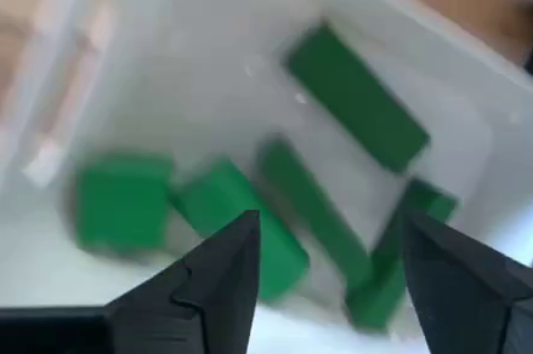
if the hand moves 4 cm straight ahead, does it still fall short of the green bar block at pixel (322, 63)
yes
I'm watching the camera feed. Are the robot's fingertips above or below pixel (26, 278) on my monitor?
above
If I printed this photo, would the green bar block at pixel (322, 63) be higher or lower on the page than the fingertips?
higher
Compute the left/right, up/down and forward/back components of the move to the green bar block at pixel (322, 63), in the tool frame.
right by 0.1 cm / up by 3.2 cm / forward by 8.7 cm
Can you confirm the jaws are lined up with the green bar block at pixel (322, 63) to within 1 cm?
no
